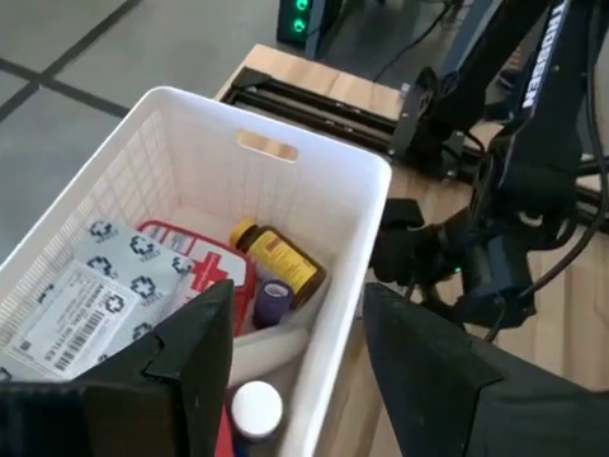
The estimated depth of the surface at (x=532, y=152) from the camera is 374 mm.
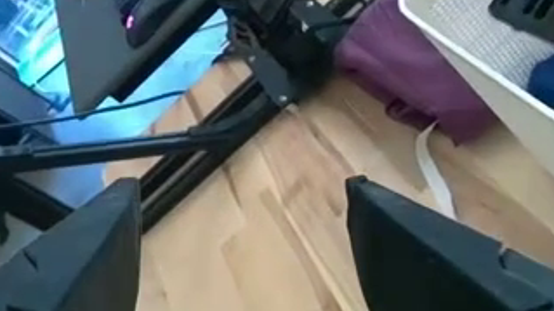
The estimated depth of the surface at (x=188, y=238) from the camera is 705 mm.
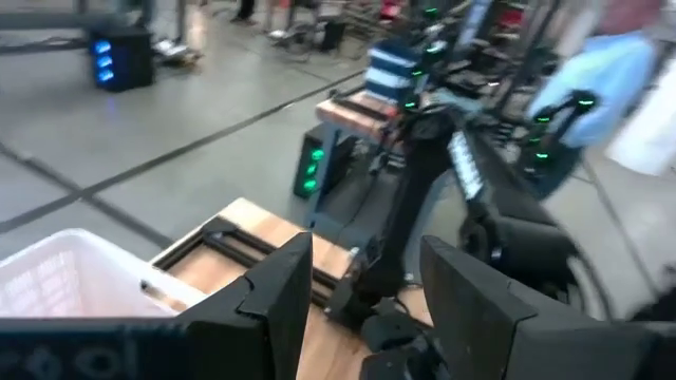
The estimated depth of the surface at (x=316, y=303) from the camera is 683 mm.
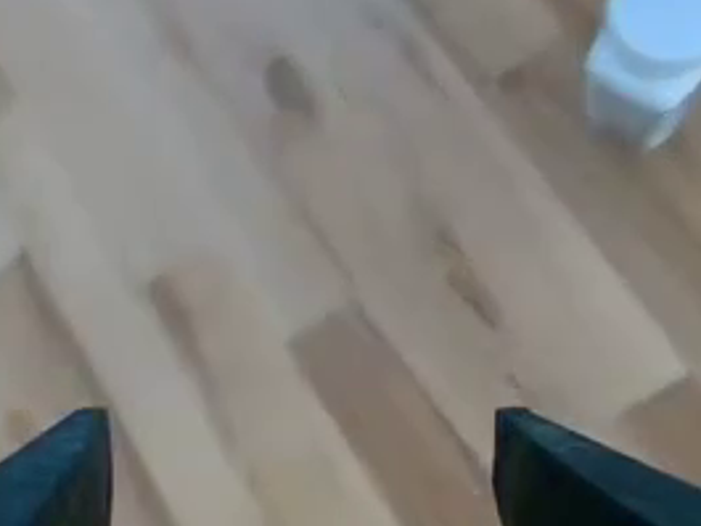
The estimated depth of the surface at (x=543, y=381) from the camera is 366 mm.
